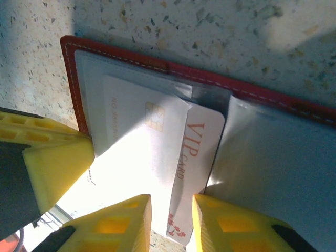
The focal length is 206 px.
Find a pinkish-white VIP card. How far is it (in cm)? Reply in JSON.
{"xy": [202, 151], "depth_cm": 8.0}
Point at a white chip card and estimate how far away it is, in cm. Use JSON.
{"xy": [137, 137], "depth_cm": 9.6}
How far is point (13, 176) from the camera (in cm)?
8.5
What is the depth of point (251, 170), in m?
0.073
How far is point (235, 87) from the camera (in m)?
0.066
